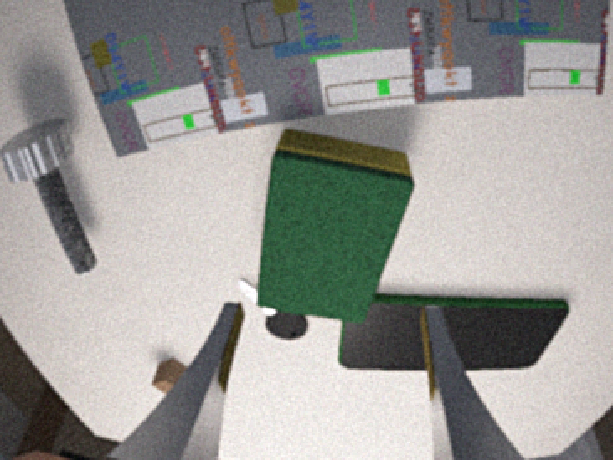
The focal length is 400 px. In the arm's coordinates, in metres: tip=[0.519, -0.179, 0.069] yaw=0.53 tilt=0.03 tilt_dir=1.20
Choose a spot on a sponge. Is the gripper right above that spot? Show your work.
Sponge: pixel (329, 224)
Spot straight below the gripper: (336, 219)
Gap right in the picture ~ -0.004 m
Gap up in the picture ~ -0.002 m
Picture right, in the arm's axes = (cos(yaw), sin(yaw)) = (cos(0.53), sin(0.53)) = (0.863, 0.506)
Picture up, in the arm's axes = (-sin(yaw), cos(yaw)) = (-0.506, 0.863)
Move = gap right * picture right + gap up * picture up = -0.004 * (0.863, 0.506) + (-0.002) * (-0.506, 0.863) = (-0.002, -0.004) m
Goal = tip + move = (0.519, -0.179) + (-0.002, -0.004) = (0.517, -0.183) m
Distance to move = sqrt((-0.002)**2 + (-0.004)**2) = 0.004 m
Lined up (within 0.02 m)? 0.004 < 0.02, so yes
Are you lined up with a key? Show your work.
Key: pixel (278, 320)
Spot straight below the gripper: (336, 219)
Gap right in the picture ~ -0.039 m
Gap up in the picture ~ -0.092 m
Picture right, in the arm's axes = (cos(yaw), sin(yaw)) = (cos(0.53), sin(0.53)) = (0.863, 0.506)
Picture up, in the arm's axes = (-sin(yaw), cos(yaw)) = (-0.506, 0.863)
Move = gap right * picture right + gap up * picture up = -0.039 * (0.863, 0.506) + (-0.092) * (-0.506, 0.863) = (0.013, -0.099) m
Goal = tip + move = (0.519, -0.179) + (0.013, -0.099) = (0.532, -0.278) m
Distance to move = sqrt(0.013**2 + (-0.099)**2) = 0.100 m
Lined up (within 0.02 m)? 0.100 >= 0.02, so no
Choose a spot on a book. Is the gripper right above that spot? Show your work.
Book: pixel (288, 12)
Spot straight below the gripper: (336, 219)
Gap right in the picture ~ -0.017 m
Gap up in the picture ~ 0.080 m
Picture right, in the arm's axes = (cos(yaw), sin(yaw)) = (cos(0.53), sin(0.53)) = (0.863, 0.506)
Picture up, in the arm's axes = (-sin(yaw), cos(yaw)) = (-0.506, 0.863)
Move = gap right * picture right + gap up * picture up = -0.017 * (0.863, 0.506) + 0.080 * (-0.506, 0.863) = (-0.055, 0.060) m
Goal = tip + move = (0.519, -0.179) + (-0.055, 0.060) = (0.464, -0.119) m
Distance to move = sqrt((-0.055)**2 + 0.060**2) = 0.081 m
Lined up (within 0.02 m)? 0.081 >= 0.02, so no
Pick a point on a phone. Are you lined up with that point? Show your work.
Phone: pixel (471, 328)
Spot straight below the gripper: (336, 219)
Gap right in the picture ~ 0.080 m
Gap up in the picture ~ -0.097 m
Picture right, in the arm's axes = (cos(yaw), sin(yaw)) = (cos(0.53), sin(0.53)) = (0.863, 0.506)
Picture up, in the arm's axes = (-sin(yaw), cos(yaw)) = (-0.506, 0.863)
Move = gap right * picture right + gap up * picture up = 0.080 * (0.863, 0.506) + (-0.097) * (-0.506, 0.863) = (0.118, -0.043) m
Goal = tip + move = (0.519, -0.179) + (0.118, -0.043) = (0.637, -0.222) m
Distance to move = sqrt(0.118**2 + (-0.043)**2) = 0.126 m
Lined up (within 0.02 m)? 0.126 >= 0.02, so no
